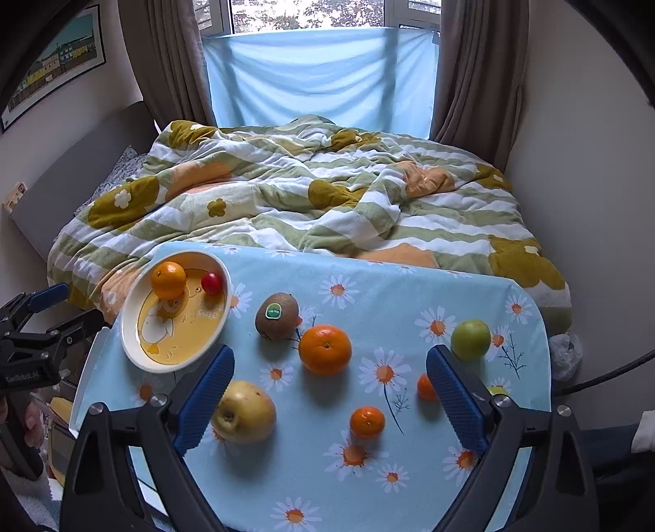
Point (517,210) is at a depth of 69.4 cm.
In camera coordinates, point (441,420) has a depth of 24.0 cm.
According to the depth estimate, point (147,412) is 6.0 cm from the camera.
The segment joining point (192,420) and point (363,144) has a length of 109.5 cm.
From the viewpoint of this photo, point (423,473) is 20.3 cm away.
